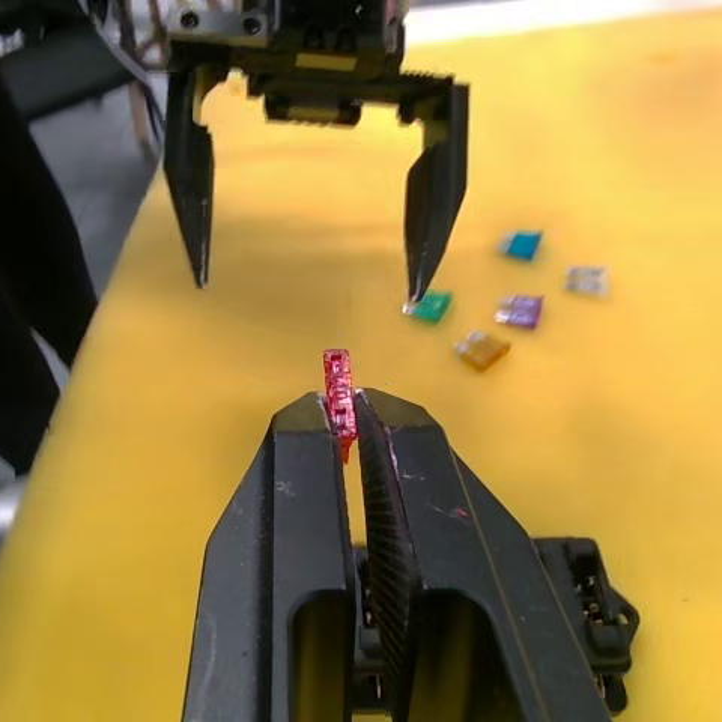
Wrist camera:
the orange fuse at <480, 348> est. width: 1.9 cm
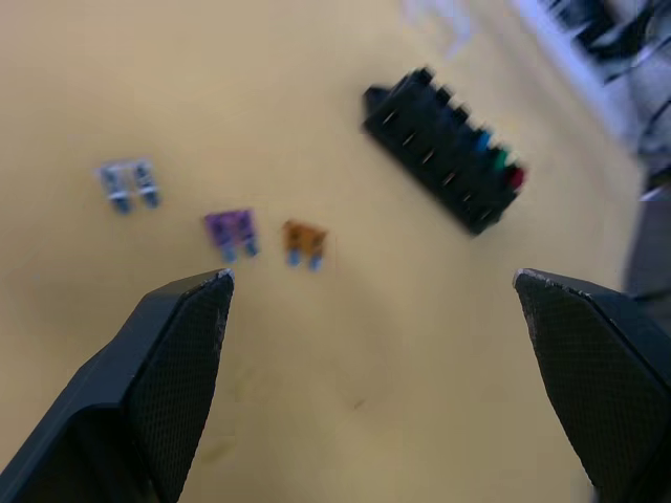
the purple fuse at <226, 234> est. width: 1.7 cm
